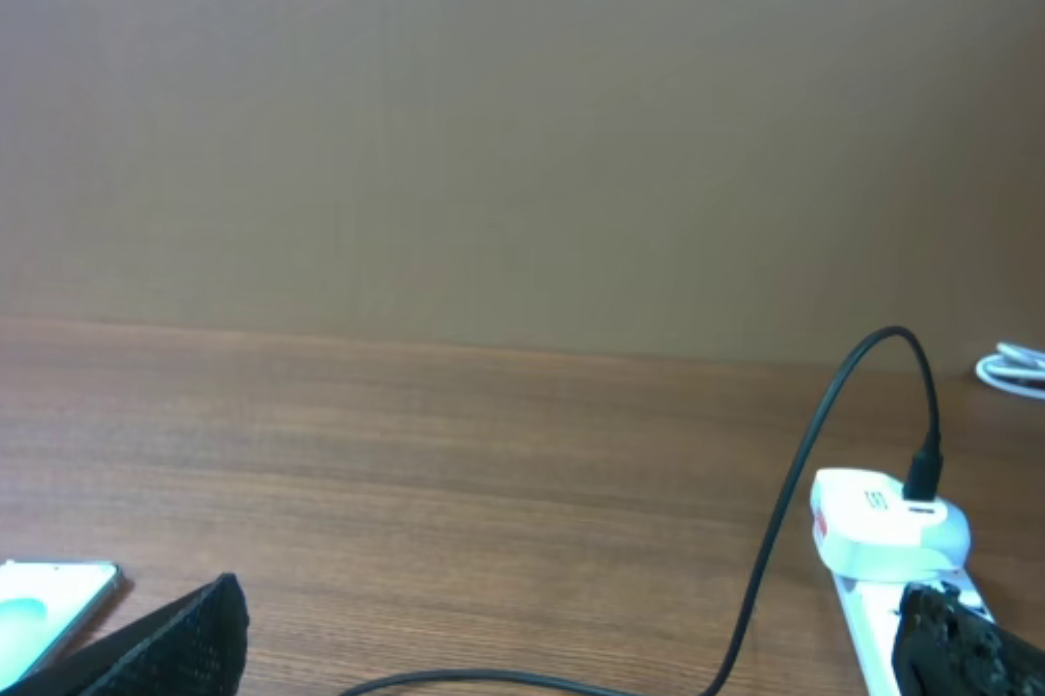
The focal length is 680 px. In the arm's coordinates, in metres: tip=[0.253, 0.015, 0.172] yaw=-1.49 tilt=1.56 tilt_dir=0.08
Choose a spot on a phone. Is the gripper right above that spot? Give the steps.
Phone: pixel (1, 632)
Going straight down, the gripper lands: below the image
Gap right in the image ≈ -0.262 m
Gap up in the image ≈ 0.157 m
Image right, in the arm's axes = (cos(yaw), sin(yaw)) = (cos(-1.49), sin(-1.49)) = (0.081, -0.997)
Image up, in the arm's axes = (-sin(yaw), cos(yaw)) = (0.997, 0.081)
Move = gap right × image right + gap up × image up = -0.262 × (0.081, -0.997) + 0.157 × (0.997, 0.081) = (0.135, 0.274) m
New position = tip + move = (0.253, 0.015) + (0.135, 0.274) = (0.388, 0.289) m
Length of the move = √(0.135² + 0.274²) = 0.305 m
Lined up (within 0.02 m)? 0.305 ≥ 0.02, so no
